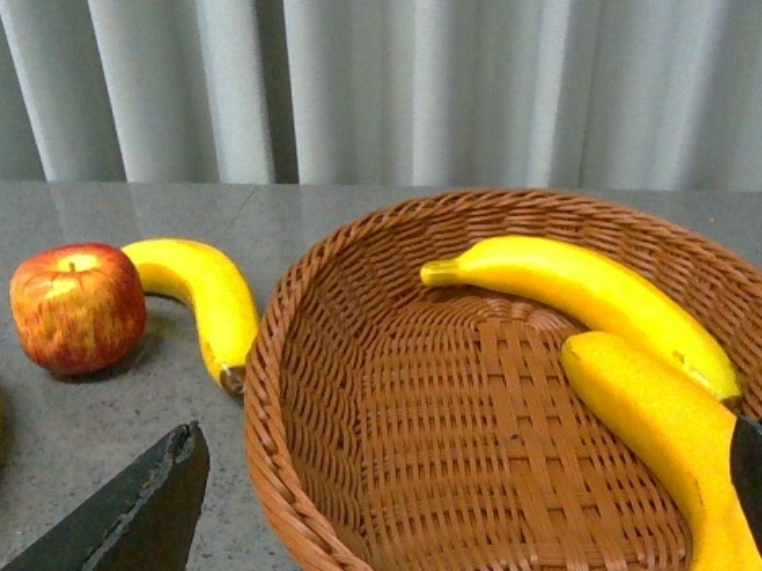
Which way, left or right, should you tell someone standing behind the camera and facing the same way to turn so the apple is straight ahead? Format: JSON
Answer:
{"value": "left"}
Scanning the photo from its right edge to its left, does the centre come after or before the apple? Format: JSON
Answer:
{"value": "before"}
